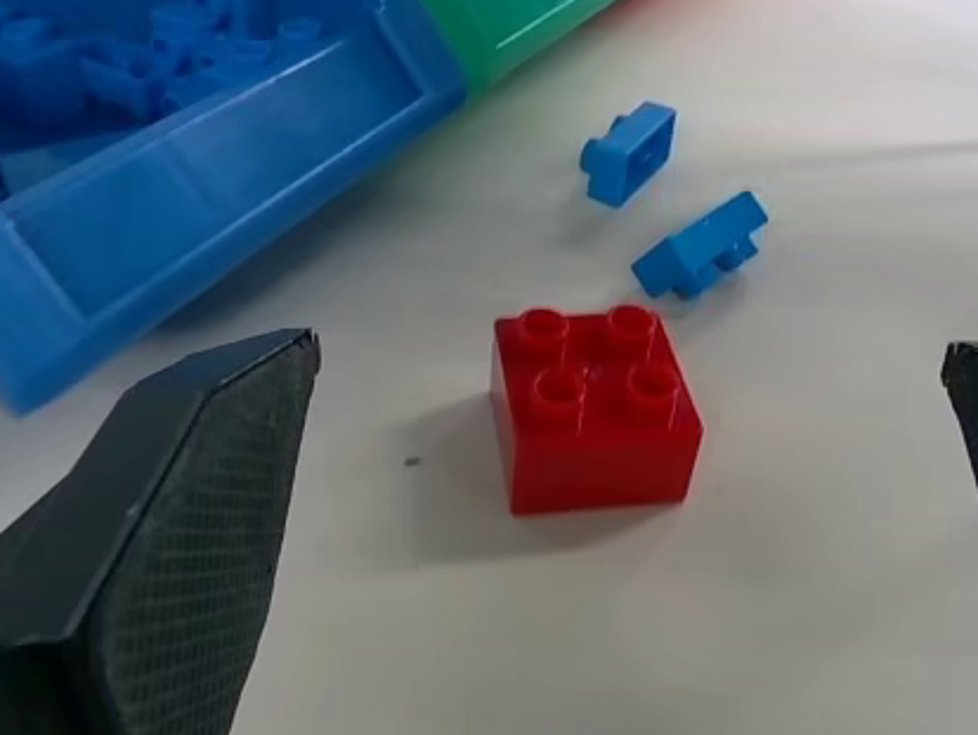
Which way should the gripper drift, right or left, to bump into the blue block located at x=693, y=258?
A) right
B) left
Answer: A)
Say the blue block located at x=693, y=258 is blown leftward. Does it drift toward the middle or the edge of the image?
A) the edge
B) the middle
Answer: B)
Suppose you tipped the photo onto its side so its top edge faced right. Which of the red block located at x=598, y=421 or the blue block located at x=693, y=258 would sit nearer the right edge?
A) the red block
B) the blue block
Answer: B)
